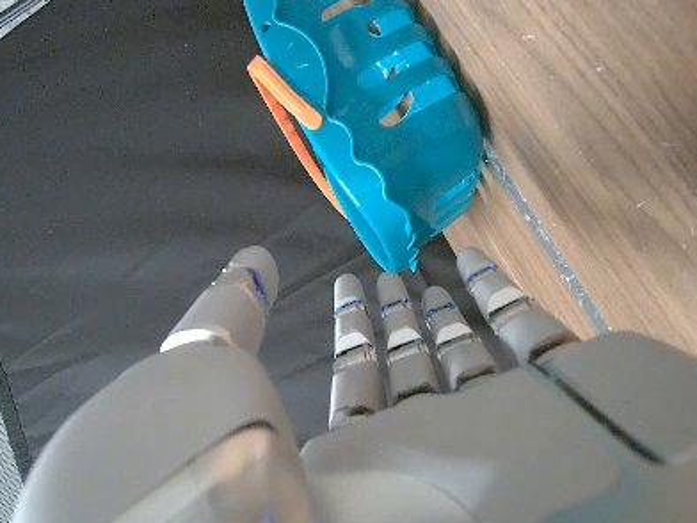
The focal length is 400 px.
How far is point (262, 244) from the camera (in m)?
0.631
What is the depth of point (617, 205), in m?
0.176
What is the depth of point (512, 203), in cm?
28.2
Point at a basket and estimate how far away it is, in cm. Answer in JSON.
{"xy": [372, 123], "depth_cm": 24.0}
